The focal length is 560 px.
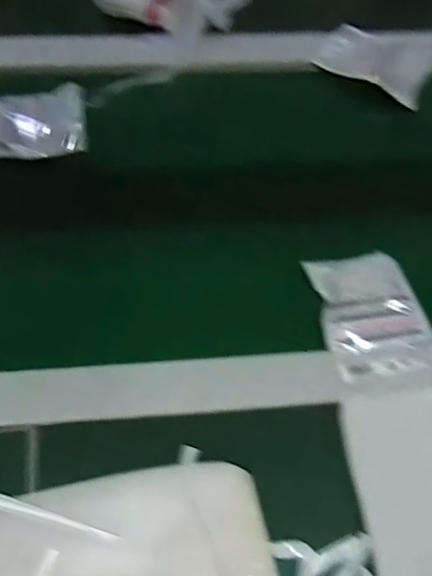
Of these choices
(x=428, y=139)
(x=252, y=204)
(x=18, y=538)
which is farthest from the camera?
(x=428, y=139)

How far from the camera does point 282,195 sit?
2.049 ft

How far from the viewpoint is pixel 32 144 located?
2.021ft

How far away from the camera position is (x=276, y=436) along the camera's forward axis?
473 millimetres

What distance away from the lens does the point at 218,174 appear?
62.2 cm

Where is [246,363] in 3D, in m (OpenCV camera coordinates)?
(0.027, 0.070, 0.494)

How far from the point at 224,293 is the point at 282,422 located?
19.4 cm

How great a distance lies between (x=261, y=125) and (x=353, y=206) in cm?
17.7

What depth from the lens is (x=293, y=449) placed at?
0.477 m

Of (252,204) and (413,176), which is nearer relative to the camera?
(252,204)

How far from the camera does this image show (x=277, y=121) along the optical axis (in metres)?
0.848

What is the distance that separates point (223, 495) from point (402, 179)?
0.595 m

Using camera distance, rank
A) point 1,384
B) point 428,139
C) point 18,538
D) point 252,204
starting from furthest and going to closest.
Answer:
point 428,139, point 252,204, point 1,384, point 18,538

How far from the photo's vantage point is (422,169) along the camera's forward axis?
2.762 feet

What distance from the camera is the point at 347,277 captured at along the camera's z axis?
1.793ft

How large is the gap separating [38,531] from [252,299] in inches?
13.38

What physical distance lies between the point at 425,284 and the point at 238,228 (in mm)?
362

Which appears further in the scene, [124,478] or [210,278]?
[210,278]

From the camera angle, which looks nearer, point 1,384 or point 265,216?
point 1,384

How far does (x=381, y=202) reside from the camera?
2.826ft

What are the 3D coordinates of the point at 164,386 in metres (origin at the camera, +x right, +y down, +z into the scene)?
(-0.045, 0.088, 0.481)

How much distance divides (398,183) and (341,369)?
441 millimetres

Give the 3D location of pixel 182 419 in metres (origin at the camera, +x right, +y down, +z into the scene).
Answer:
(-0.029, 0.114, 0.466)
